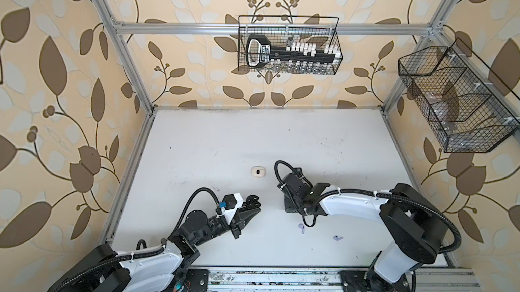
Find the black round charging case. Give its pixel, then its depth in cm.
(251, 202), 73.6 cm
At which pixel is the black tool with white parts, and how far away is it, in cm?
(260, 53), 85.6 cm
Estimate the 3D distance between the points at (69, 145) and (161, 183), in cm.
34.4
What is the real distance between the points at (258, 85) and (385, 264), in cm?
83.0
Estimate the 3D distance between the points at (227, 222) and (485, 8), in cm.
97.7
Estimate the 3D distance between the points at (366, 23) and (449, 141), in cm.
51.8
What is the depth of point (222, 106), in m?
1.25
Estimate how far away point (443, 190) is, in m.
0.89
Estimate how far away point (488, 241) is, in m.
0.73
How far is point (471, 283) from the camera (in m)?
0.76
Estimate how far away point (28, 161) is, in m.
0.62
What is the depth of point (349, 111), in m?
1.23
